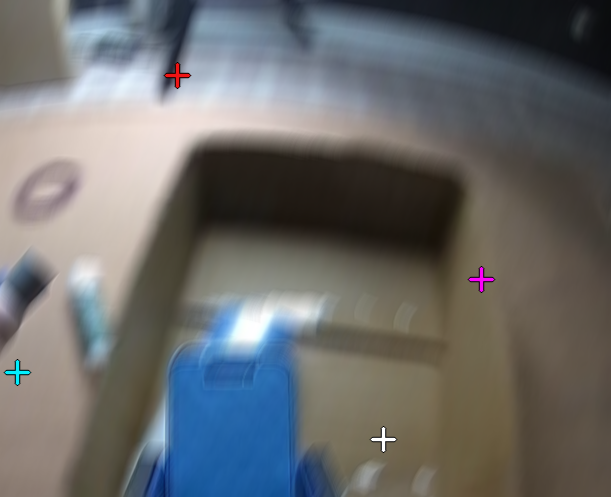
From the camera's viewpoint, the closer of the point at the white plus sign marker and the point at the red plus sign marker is the point at the white plus sign marker.
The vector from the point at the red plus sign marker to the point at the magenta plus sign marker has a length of 0.366 m.
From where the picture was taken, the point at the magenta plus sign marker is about 0.231 m away.
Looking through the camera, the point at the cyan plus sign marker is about 0.226 m away.
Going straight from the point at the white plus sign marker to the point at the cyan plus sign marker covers 0.216 m.
